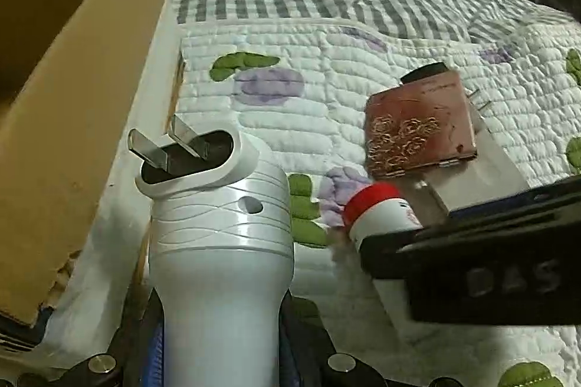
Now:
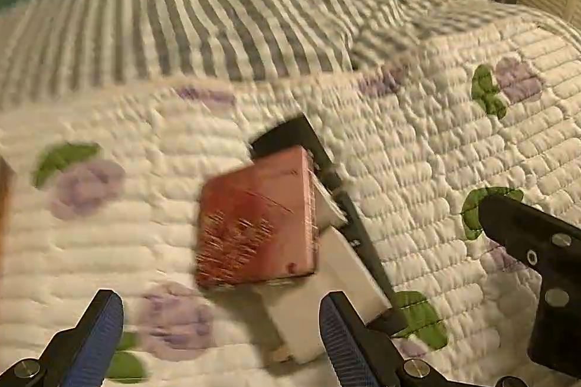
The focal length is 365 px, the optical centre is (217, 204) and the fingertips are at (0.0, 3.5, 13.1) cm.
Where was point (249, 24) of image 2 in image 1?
out of view
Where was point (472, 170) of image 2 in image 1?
[571, 123]
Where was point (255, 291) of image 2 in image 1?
[424, 175]
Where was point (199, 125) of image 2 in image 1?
[363, 57]
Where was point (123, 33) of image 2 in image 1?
out of view
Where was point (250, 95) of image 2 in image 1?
[397, 46]
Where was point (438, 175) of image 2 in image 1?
[546, 124]
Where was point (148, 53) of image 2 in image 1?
[307, 3]
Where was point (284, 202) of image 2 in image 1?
[447, 104]
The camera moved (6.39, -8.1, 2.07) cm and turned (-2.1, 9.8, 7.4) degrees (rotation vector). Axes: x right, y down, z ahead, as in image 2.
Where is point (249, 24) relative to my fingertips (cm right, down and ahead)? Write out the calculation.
Same point in image 1: out of view, so can't triangulate
Depth by eye ≈ 28.7 cm
Right of the camera ≈ 2.8 cm
Down from the camera ≈ -15.6 cm
From the fingertips = (right, down, depth) - fingertips = (2.8, -15.6, 28.7) - (0.0, 3.5, 13.1) = (2.8, -19.1, 15.6) cm
Between the fingers? no
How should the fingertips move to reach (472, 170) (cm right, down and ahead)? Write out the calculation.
Same point in image 1: (571, 123)
Lens distortion: too large to triangulate
Depth by eye ≈ 19.6 cm
Right of the camera ≈ 16.8 cm
Down from the camera ≈ -2.3 cm
From the fingertips = (right, down, depth) - fingertips = (16.8, -2.3, 19.6) - (0.0, 3.5, 13.1) = (16.8, -5.8, 6.5) cm
Between the fingers? no
